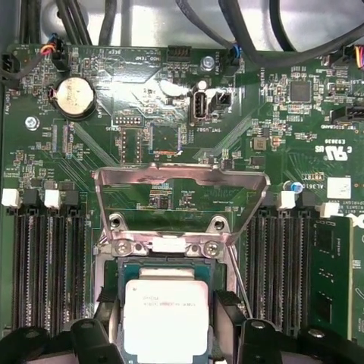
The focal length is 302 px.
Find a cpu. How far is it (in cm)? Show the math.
Position in the image: (165, 314)
Endpoints: (123, 321), (209, 321)
Span in pixels = 209 - 123 = 86 px
Physical span ~ 4.3 cm
Depth = focal length * physical span / span in pixels = 302 * 4.3 / 86 = 15.1 cm
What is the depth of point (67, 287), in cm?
16.2
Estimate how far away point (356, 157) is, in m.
0.166
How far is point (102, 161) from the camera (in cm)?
16.5
